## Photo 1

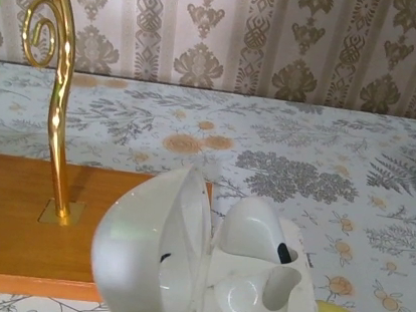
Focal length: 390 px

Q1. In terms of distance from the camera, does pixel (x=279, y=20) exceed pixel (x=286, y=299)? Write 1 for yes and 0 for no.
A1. 1

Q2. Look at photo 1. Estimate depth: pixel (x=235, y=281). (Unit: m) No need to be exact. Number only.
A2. 0.07

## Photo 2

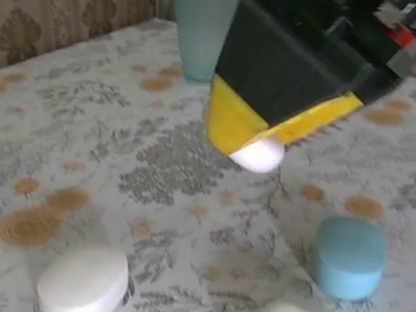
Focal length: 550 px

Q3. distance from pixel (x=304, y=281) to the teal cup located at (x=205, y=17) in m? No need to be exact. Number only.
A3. 0.33

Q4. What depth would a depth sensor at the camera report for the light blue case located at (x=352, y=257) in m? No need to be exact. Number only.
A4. 0.32

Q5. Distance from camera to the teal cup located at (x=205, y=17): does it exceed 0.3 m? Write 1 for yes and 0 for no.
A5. 1

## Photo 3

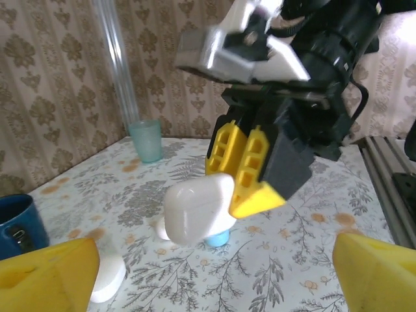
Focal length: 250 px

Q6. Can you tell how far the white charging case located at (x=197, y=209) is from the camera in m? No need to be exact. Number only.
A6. 0.16

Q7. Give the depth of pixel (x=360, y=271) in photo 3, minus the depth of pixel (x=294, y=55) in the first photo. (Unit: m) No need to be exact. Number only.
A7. -0.48

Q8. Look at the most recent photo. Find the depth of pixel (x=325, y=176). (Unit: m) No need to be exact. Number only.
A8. 0.51

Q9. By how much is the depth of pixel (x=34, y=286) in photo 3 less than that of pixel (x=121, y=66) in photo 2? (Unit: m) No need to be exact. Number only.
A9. 0.60

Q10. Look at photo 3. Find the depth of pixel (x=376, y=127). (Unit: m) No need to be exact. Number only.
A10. 0.65

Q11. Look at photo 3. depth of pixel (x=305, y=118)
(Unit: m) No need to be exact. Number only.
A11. 0.18

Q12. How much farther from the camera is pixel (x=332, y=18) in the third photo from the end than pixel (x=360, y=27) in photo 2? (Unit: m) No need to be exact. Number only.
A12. 0.29

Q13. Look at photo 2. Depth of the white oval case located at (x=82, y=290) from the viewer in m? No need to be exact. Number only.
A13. 0.28

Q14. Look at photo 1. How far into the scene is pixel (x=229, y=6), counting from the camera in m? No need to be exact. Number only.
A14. 0.52

